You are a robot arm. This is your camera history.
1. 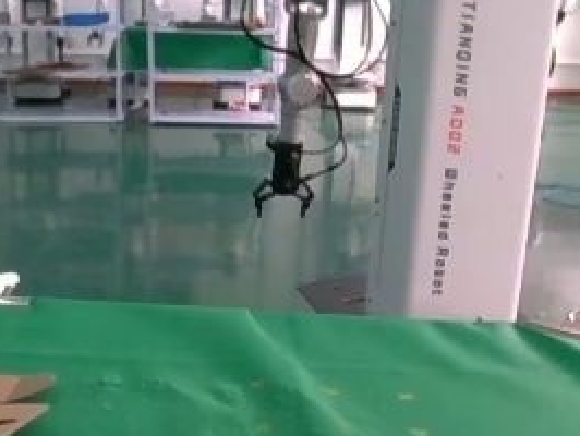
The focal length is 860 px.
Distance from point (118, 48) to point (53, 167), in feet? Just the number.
3.3
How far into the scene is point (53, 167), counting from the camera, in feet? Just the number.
14.4
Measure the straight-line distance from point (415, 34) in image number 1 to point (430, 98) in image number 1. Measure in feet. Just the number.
0.4
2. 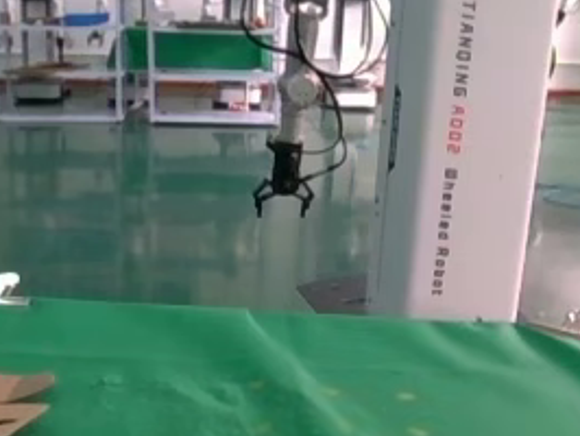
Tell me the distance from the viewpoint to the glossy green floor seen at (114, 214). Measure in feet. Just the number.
12.0
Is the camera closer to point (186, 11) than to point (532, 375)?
no
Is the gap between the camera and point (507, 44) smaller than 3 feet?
no
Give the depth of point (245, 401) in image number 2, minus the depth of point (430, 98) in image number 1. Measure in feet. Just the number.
-3.0
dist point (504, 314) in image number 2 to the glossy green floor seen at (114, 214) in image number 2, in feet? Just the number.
7.6
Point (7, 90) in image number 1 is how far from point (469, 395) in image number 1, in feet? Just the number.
17.1
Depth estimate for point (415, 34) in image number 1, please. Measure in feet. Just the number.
5.2
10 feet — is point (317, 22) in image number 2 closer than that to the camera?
yes
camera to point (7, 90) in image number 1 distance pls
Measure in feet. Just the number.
17.8
